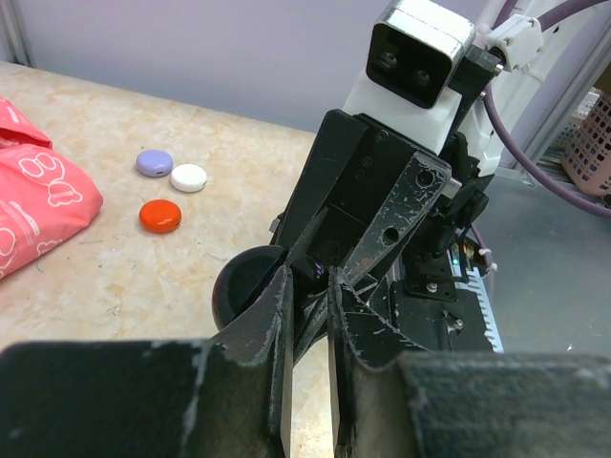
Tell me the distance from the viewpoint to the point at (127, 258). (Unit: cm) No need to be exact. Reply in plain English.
The depth of the point at (127, 258) is 42cm.
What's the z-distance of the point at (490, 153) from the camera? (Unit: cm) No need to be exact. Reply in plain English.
The point at (490, 153) is at a depth of 39cm.
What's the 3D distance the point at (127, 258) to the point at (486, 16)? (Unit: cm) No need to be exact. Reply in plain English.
The point at (127, 258) and the point at (486, 16) are 42cm apart.
